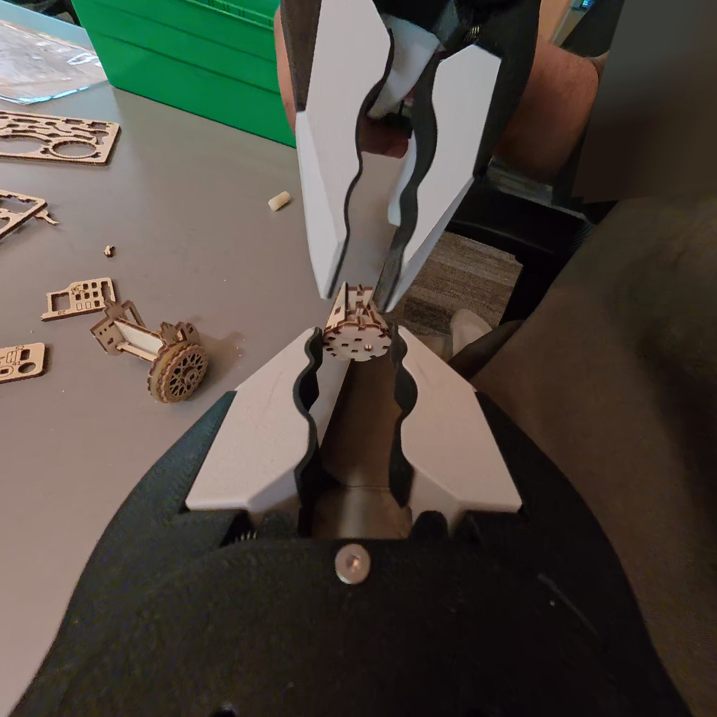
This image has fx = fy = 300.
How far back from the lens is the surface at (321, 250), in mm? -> Its depth is about 119 mm.
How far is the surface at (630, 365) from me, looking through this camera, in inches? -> Depth: 6.4 in.
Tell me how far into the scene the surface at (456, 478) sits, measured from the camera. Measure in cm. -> 6.8 cm.
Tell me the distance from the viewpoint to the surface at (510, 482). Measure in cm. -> 6.8 cm from the camera.
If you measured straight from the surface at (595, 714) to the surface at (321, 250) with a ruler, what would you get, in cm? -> It's about 12.7 cm.
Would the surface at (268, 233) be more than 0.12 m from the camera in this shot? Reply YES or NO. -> YES
